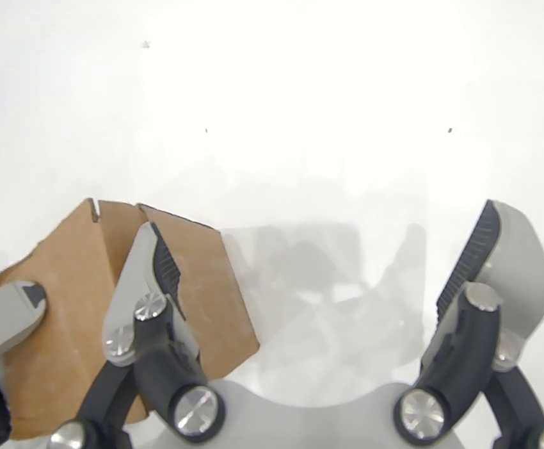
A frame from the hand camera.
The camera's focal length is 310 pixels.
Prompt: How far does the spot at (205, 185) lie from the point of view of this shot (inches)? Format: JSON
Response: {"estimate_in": 8.7}

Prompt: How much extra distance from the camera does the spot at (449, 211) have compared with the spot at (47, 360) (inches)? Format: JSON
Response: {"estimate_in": 1.0}

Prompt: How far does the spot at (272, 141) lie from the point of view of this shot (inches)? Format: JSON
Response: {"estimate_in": 8.5}

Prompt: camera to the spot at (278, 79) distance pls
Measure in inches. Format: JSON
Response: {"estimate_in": 8.8}

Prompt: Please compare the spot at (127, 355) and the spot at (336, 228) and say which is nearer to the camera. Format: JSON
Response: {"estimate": "spot at (127, 355)"}

